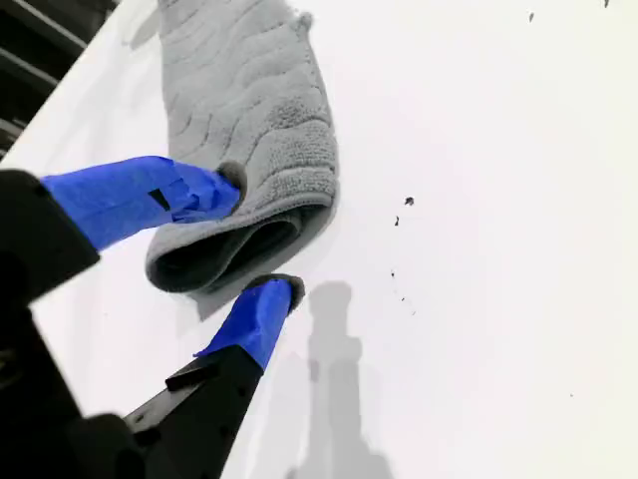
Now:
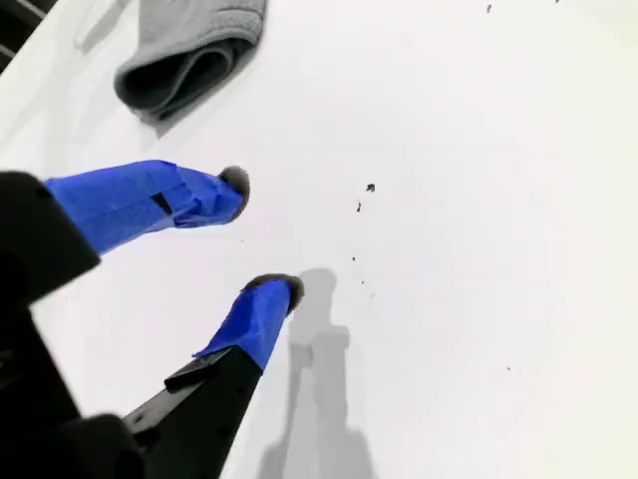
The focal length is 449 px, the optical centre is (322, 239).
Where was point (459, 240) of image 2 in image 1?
[507, 258]
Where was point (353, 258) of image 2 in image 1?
[392, 274]
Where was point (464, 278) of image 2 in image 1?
[512, 300]
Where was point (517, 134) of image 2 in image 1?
[576, 143]
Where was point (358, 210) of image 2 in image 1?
[396, 224]
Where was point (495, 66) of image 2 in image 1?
[552, 70]
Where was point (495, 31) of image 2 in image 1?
[552, 33]
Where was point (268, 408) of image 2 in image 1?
[293, 428]
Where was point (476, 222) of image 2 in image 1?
[527, 237]
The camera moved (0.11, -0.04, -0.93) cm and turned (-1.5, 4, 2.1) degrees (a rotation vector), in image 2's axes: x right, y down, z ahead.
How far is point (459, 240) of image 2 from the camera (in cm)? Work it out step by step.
Same point in image 1: (507, 258)
Lens distortion: small
With the camera's turn undone = (507, 258) rotated by (1.5, -4, -2.1) degrees = (472, 240)
Disparity in x = 472 - 459 = 13 px
Pixels from centre = 472 - 322 = 150 px
Depth = (focal length * move right - pixels from centre * move ahead) / disparity = (449 * 0.11 - 150 * (-0.93)) / 13 = (49.39 - (-139.5)) / 13 = 188.89 / 13 = 14.5 cm
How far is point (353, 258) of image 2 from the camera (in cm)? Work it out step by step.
Same point in image 1: (392, 274)
Lens distortion: small
With the camera's turn undone = (392, 274) rotated by (1.5, -4, -2.1) degrees = (361, 260)
Disparity in x = 361 - 353 = 8 px, too small to triangulate
Depth by eye: about 17.1 cm
